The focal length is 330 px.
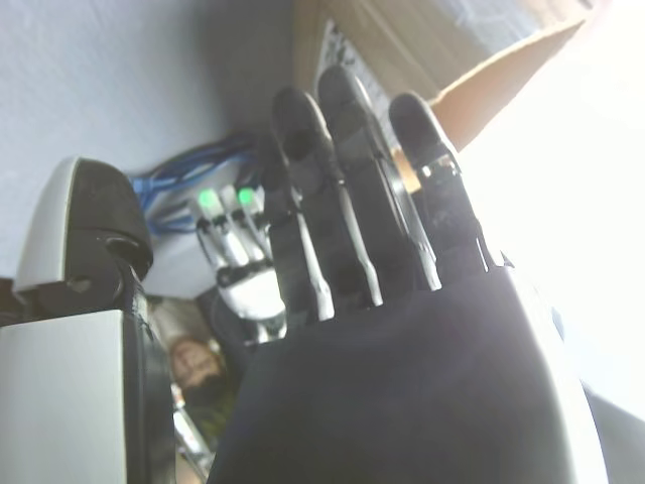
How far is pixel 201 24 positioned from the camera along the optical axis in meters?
0.205

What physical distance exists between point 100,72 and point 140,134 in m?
0.067

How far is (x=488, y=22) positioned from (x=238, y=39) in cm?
16.5

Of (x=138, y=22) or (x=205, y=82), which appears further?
(x=205, y=82)

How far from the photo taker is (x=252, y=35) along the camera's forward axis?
23.7 cm

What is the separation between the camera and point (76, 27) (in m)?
0.163

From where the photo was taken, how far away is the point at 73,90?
0.195 meters

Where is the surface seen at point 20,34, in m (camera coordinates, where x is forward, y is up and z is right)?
(0.152, 0.107, -0.156)

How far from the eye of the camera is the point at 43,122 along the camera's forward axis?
0.662 ft

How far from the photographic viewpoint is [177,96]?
246mm

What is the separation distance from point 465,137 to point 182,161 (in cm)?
32.3

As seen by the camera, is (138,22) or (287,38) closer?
(138,22)

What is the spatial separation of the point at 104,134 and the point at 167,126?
1.82 inches

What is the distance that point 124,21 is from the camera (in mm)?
175

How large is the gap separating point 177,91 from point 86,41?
71mm

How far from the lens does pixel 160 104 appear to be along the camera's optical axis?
0.798ft

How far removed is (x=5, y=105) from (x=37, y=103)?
0.015 meters

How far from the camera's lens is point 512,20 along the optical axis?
0.198 metres

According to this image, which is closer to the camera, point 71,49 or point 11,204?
point 71,49

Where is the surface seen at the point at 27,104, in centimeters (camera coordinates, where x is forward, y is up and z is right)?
(18.6, 8.8, -18.3)

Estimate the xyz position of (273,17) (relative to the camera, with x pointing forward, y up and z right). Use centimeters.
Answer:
(23.3, 16.9, -5.0)
